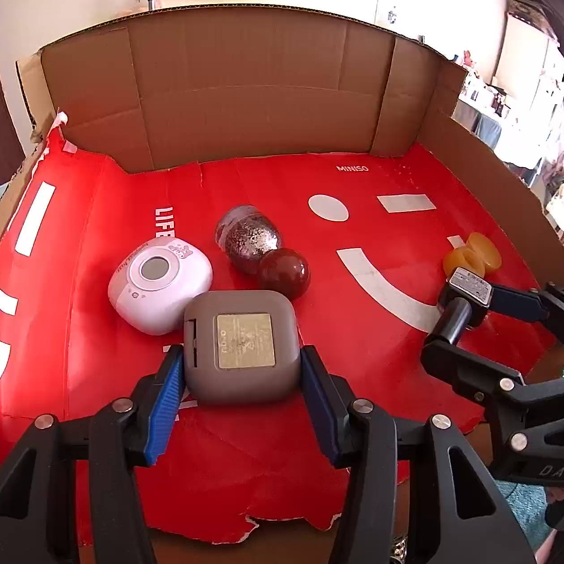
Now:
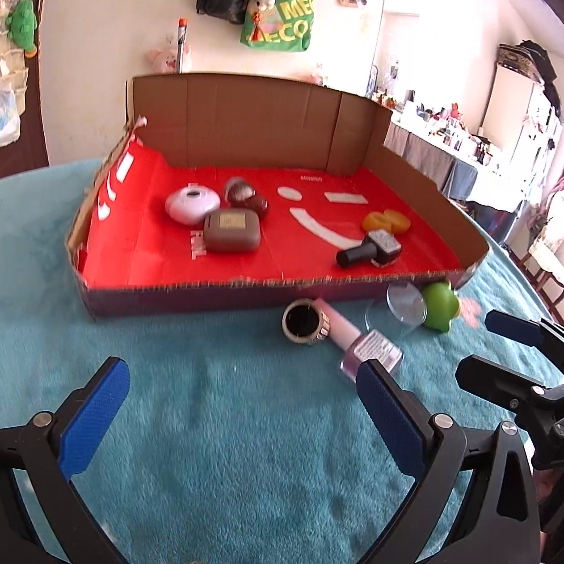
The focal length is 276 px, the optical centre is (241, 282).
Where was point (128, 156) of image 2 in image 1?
[42, 189]
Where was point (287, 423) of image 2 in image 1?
out of view
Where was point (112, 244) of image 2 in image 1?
hidden
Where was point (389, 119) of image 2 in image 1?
[459, 82]
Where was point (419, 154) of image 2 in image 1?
hidden
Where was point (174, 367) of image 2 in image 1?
out of view
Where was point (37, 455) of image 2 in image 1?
on the gripper
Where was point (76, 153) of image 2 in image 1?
hidden
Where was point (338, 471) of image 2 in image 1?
out of view
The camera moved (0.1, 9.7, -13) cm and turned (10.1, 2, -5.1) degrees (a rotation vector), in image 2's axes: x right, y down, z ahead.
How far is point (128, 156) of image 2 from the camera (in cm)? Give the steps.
Same point in image 1: (42, 189)
Lens distortion: too large to triangulate
Depth by eye ≈ 27.3 cm
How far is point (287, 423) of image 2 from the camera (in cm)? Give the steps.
Same point in image 1: out of view, so can't triangulate
Depth by eye ≈ 14.3 cm
